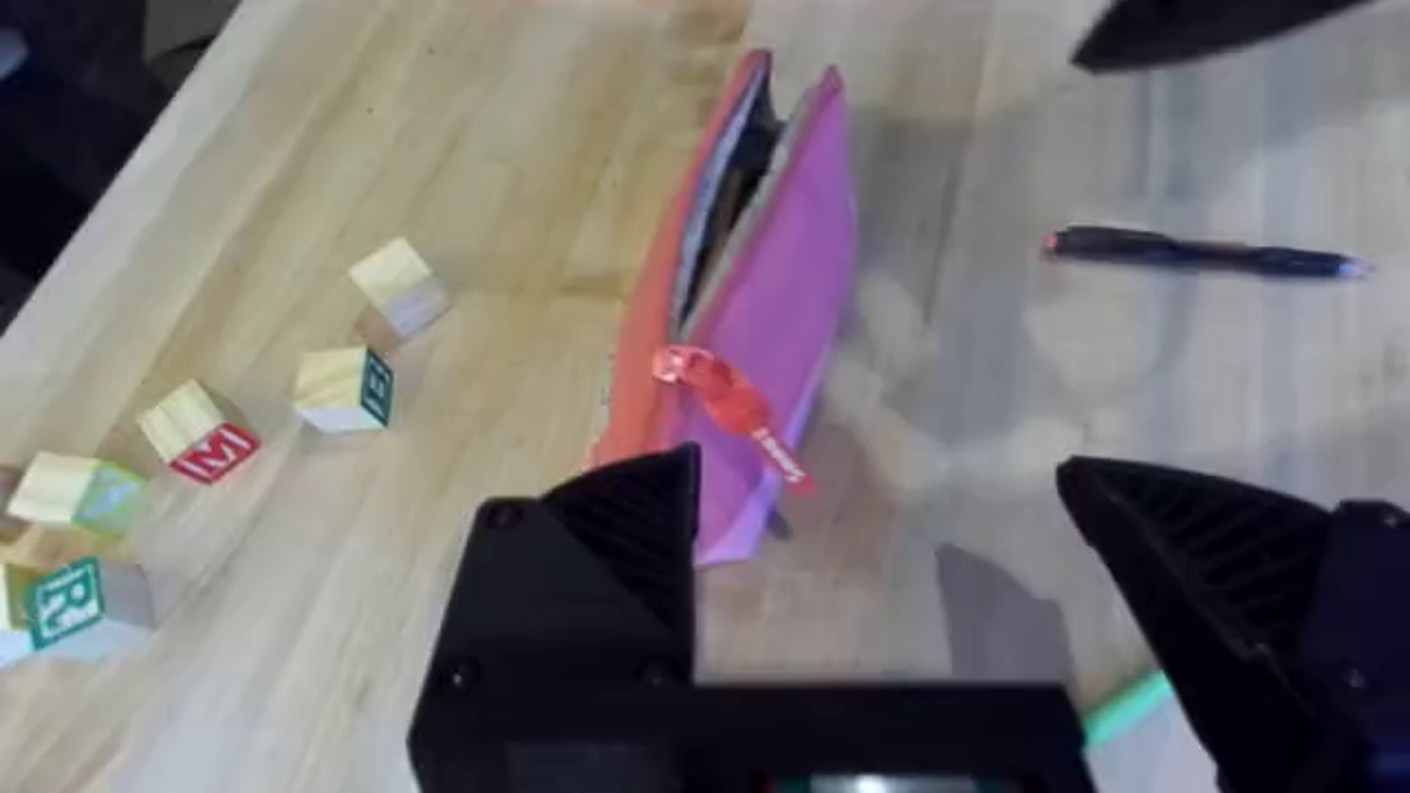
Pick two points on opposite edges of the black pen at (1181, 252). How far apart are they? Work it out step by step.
Physical span ~ 14.8 cm
Opposite edges: (1045, 238), (1369, 272)
Span in the image = sqrt((1369 - 1045)**2 + (272 - 238)**2) = 326 px
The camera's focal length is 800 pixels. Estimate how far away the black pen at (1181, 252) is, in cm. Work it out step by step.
Distance from the camera = focal length * physical span / span in the image = 800 * 14.8 / 326 = 36.3 cm
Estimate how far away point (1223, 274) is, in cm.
38.1
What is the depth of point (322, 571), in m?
0.349
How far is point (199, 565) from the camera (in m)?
0.354
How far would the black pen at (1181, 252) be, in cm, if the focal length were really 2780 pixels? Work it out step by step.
Distance from the camera = focal length * physical span / span in the image = 2780 * 14.8 / 326 = 126.2 cm
